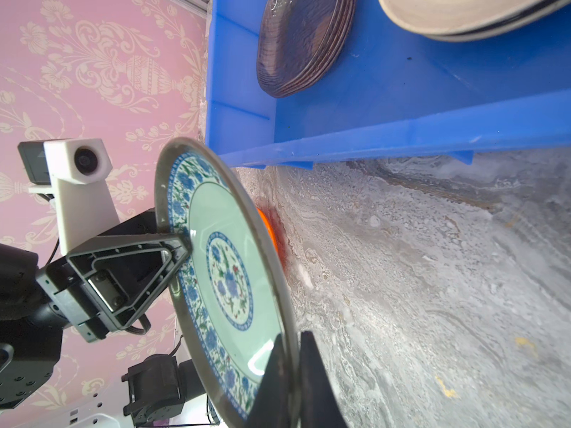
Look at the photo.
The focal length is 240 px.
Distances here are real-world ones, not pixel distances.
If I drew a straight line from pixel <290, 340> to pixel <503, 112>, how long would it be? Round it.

Roughly 10 cm.

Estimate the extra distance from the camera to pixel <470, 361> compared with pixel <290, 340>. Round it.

Close to 9 cm.

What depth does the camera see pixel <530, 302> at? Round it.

The camera is 14 cm from pixel <530, 302>.

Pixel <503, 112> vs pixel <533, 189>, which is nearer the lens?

It's pixel <503, 112>.

